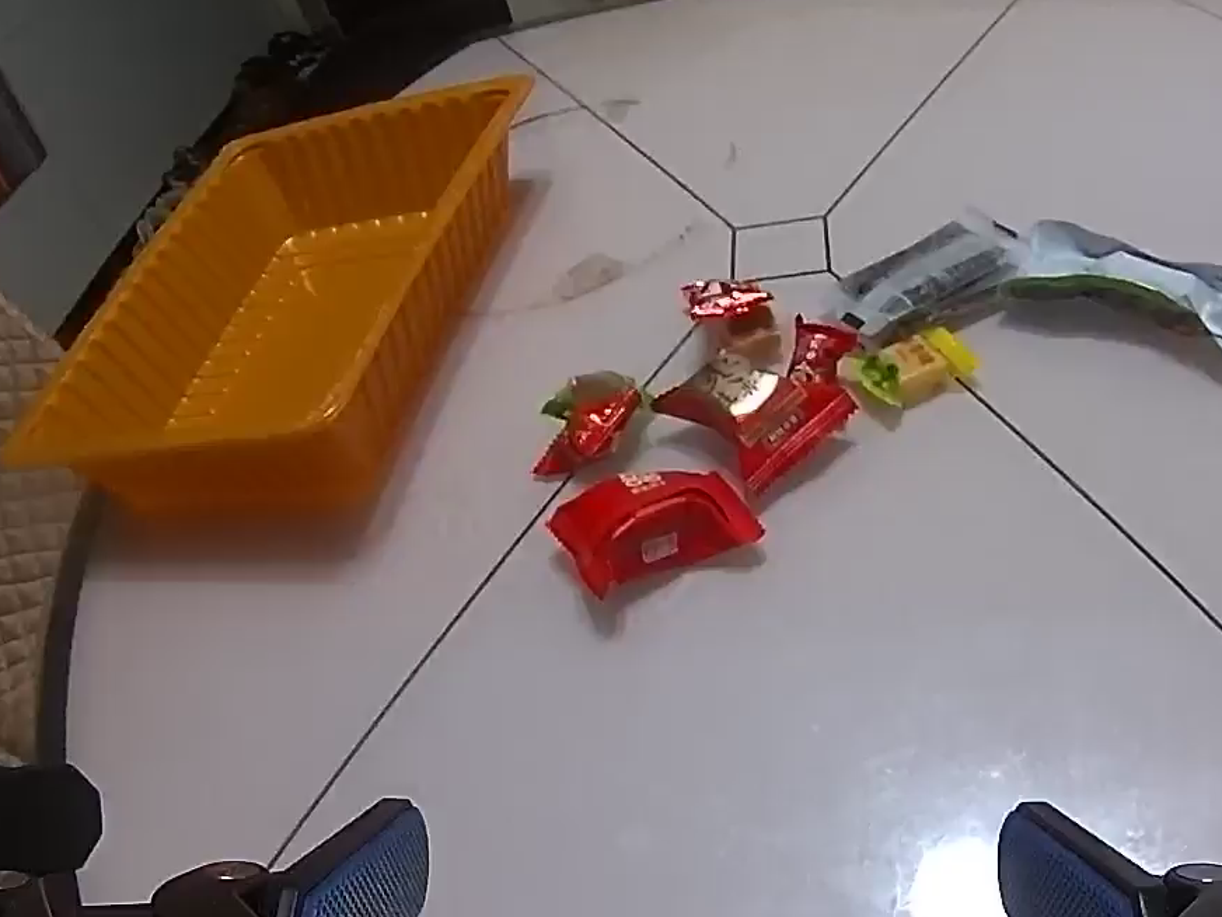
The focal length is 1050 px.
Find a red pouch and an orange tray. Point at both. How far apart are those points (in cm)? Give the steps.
Red pouch: pixel (627, 527), depth ~ 35.1 cm
Orange tray: pixel (252, 369), depth ~ 51.4 cm
Offset across the image ~ 23.6 cm
Depth offset = 51.4 - 35.1 = 16.3 cm
Straight-line distance = sqrt(offset across the image**2 + depth offset**2) = sqrt(23.6**2 + 16.3**2) = 28.7 cm
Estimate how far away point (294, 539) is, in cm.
42.9
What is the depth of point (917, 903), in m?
0.28
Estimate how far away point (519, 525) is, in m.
0.40
